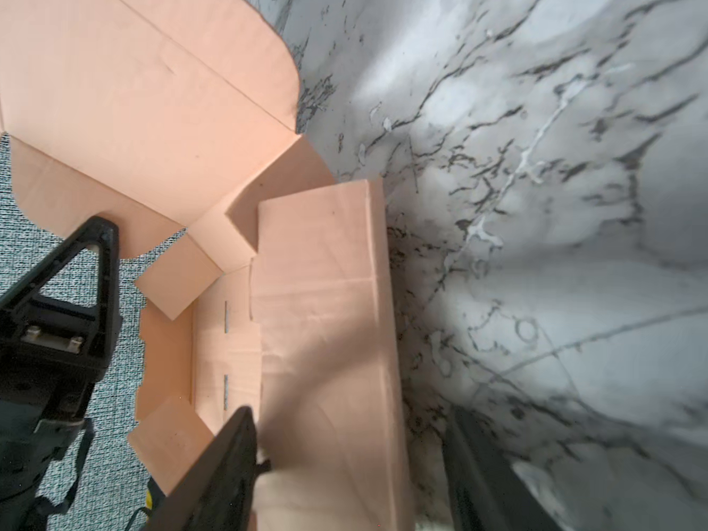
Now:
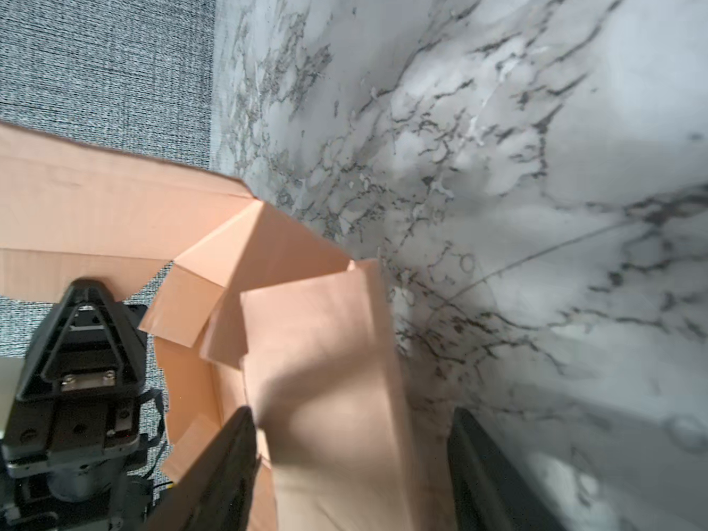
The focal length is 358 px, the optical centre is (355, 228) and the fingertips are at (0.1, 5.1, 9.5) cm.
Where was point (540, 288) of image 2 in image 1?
[645, 370]
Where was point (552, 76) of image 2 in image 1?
[641, 99]
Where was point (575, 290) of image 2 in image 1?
[707, 379]
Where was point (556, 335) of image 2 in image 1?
[678, 439]
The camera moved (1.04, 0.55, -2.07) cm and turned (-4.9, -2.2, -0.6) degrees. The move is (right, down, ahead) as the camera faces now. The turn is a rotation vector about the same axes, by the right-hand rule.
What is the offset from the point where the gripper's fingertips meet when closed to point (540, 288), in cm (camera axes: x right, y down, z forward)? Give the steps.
Match in image 1: (645, 370)
Lens distortion: small
Corrected for the turn = (645, 370) rotated by (4.9, 2.2, 0.6) degrees = (658, 343)
Shift in x = 658 - 540 = 118 px
Pixels from centre = 658 - 355 = 303 px
Depth = (focal length × move right - pixels from centre × move ahead) / shift = (358 × 1.04 - 303 × (-2.07)) / 118 = (372.32 - (-627.21)) / 118 = 999.53 / 118 = 8.5 cm
Right of the camera = (x - centre x) × depth / focal length = (540 - 355) × 8.5 / 358 = 4.4 cm
Down from the camera = (y - centre y) × depth / focal length = (288 - 228) × 8.5 / 358 = 1.4 cm
Offset = (right, down, depth) - fingertips = (4.4, 1.4, 8.5) - (0.1, 5.1, 9.5) = (4.3, -3.7, -1.0) cm
Between the fingers? no
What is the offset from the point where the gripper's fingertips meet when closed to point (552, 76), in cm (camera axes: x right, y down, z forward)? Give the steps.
Match in image 1: (641, 99)
Lens distortion: small
Corrected for the turn = (641, 99) rotated by (4.9, 2.2, 0.6) degrees = (677, 62)
Shift in x = 677 - 552 = 125 px
Pixels from centre = 677 - 355 = 322 px
Depth = (focal length × move right - pixels from centre × move ahead) / shift = (358 × 1.04 - 322 × (-2.07)) / 125 = (372.32 - (-666.54)) / 125 = 1038.86 / 125 = 8.3 cm
Right of the camera ≈ 4.6 cm
Down from the camera ≈ -3.3 cm
Offset = (right, down, depth) - fingertips = (4.6, -3.3, 8.3) - (0.1, 5.1, 9.5) = (4.5, -8.4, -1.2) cm
Between the fingers? no
